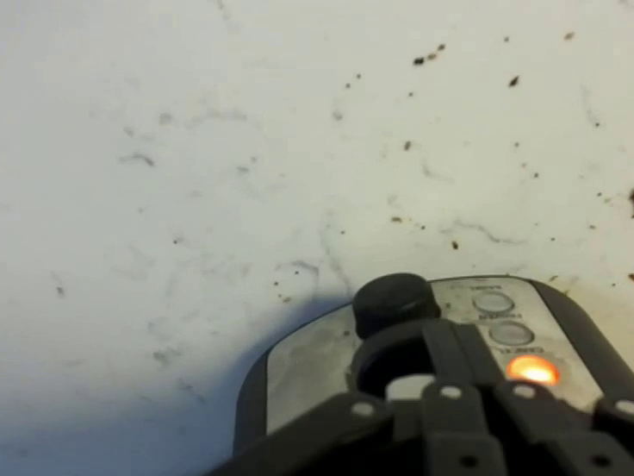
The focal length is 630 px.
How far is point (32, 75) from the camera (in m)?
0.208
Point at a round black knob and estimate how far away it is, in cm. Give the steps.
Pixel: (393, 300)
Edges: (354, 313), (432, 290)
Size in the image = √((432 − 354)² + (313 − 290)²) = 81 px
True size ≈ 2.7 cm
Depth = focal length × true size / size in the image = 630 × 2.7 / 81 = 21.0 cm
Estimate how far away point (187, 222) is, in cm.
23.5
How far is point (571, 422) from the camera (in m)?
0.117
